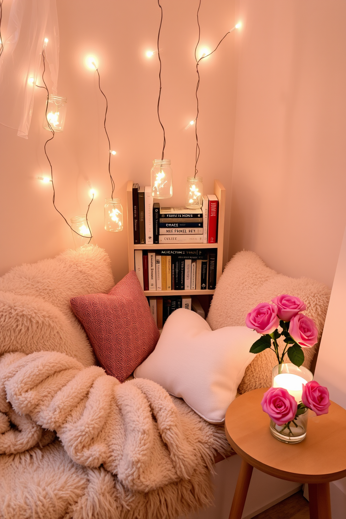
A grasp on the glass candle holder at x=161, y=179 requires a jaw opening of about 7 cm.
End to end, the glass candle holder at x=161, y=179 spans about 14 cm.
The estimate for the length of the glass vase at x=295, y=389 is 19 cm.
